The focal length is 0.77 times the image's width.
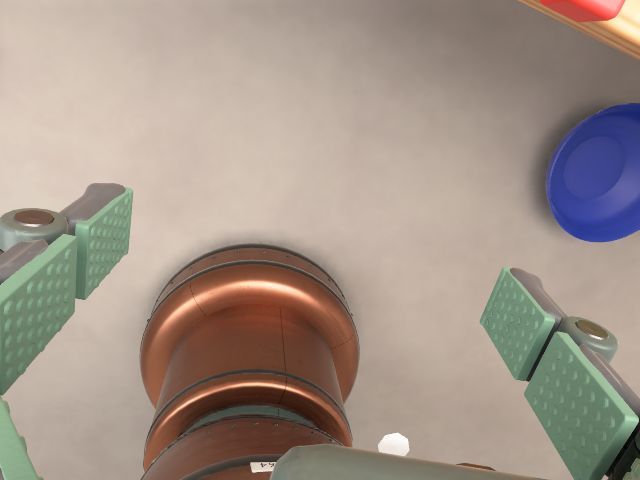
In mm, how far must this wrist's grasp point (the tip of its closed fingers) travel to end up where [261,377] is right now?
708

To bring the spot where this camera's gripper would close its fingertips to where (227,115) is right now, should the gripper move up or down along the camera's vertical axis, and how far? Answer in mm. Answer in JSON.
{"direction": "up", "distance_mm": 289}

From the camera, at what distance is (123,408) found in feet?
4.478

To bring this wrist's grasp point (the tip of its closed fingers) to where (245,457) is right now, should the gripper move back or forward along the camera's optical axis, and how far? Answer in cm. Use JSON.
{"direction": "forward", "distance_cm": 40.9}

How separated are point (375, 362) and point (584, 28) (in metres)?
1.100

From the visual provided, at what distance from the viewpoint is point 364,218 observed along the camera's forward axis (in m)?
1.242

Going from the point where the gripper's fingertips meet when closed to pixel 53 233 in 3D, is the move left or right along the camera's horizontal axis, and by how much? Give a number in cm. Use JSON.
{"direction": "left", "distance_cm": 6.7}

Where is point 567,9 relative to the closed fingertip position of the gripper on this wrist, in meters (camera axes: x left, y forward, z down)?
(-0.198, 0.222, -0.192)

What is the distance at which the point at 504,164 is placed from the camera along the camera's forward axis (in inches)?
48.54

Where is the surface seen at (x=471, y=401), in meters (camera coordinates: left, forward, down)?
(-0.460, 1.501, 0.491)

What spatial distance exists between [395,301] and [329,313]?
29.6 centimetres

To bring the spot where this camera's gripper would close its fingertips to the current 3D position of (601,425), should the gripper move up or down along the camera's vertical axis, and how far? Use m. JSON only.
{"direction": "down", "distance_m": 0.036}

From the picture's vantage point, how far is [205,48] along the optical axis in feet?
3.468

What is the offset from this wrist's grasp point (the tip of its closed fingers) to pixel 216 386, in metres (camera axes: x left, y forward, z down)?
(0.172, 0.652, 0.236)

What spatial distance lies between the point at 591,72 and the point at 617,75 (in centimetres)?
6.9

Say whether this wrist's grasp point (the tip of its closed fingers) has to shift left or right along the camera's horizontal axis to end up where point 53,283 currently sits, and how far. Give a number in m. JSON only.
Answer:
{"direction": "left", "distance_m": 0.062}

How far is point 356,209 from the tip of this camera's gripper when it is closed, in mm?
1066

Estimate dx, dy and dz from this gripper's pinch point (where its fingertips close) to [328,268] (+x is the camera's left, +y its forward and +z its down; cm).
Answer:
(-2.3, 110.9, 6.6)

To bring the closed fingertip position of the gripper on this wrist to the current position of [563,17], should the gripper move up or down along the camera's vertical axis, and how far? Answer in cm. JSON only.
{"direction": "up", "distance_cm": 21.0}

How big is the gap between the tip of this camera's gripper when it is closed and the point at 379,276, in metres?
1.150
